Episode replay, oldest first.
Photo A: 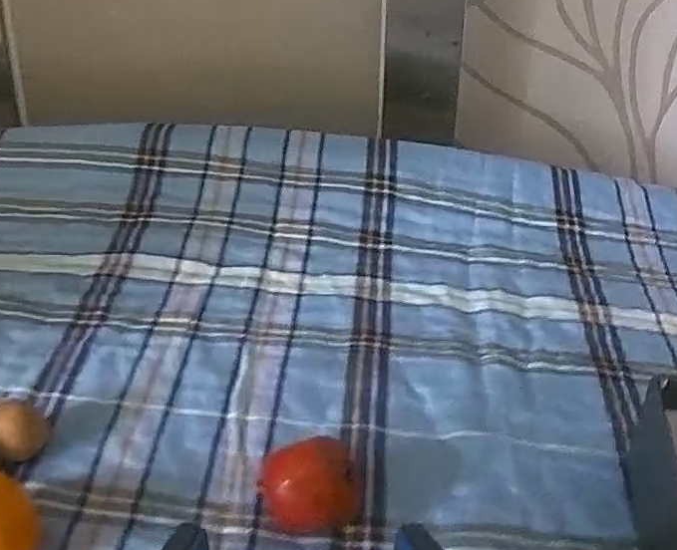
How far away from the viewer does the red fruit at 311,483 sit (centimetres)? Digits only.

21.9

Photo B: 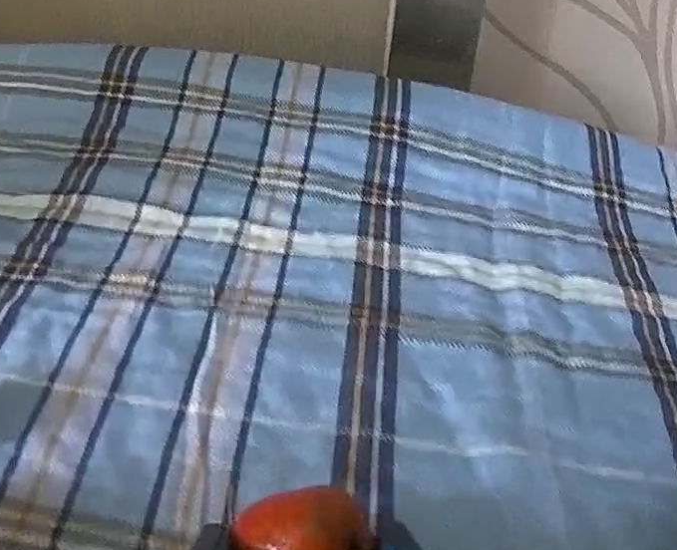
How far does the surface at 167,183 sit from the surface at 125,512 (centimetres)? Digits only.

15.8

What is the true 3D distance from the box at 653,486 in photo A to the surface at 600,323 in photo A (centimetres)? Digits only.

12.6

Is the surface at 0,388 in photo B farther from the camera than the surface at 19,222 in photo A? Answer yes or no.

no

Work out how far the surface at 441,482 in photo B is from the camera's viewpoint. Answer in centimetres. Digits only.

19.3

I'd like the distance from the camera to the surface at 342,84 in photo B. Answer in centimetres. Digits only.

34.1

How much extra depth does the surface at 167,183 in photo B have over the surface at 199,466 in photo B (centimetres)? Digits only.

10.9

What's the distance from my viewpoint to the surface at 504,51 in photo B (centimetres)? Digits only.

48.9

